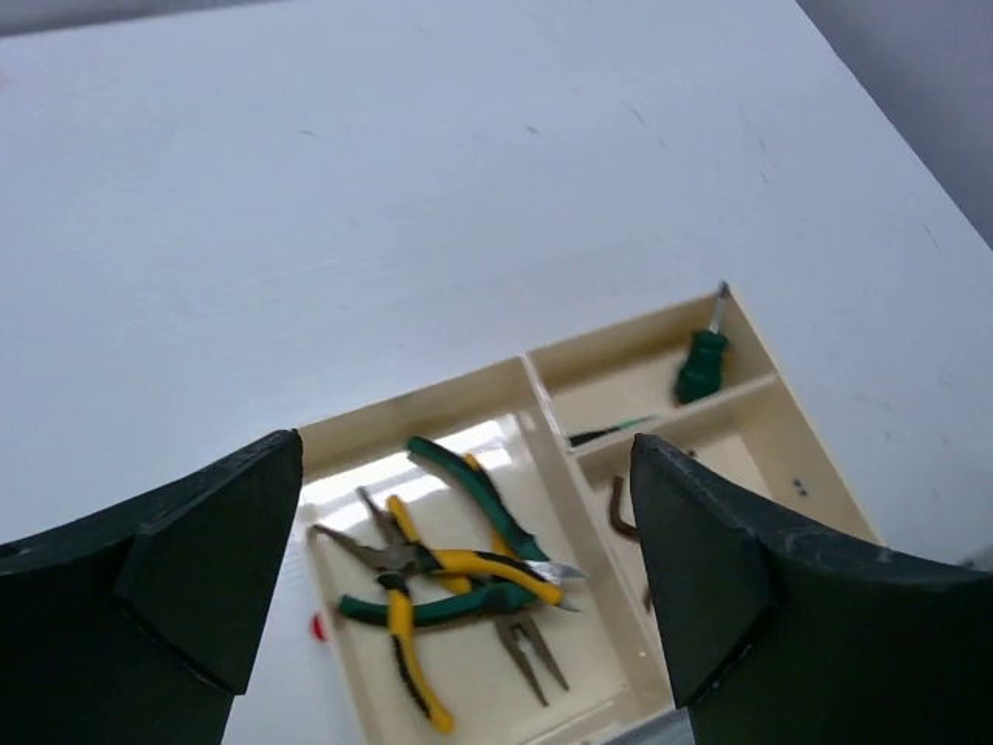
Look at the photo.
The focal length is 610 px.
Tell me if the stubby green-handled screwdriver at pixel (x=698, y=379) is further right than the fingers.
yes

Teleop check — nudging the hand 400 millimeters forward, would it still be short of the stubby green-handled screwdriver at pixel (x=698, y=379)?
no

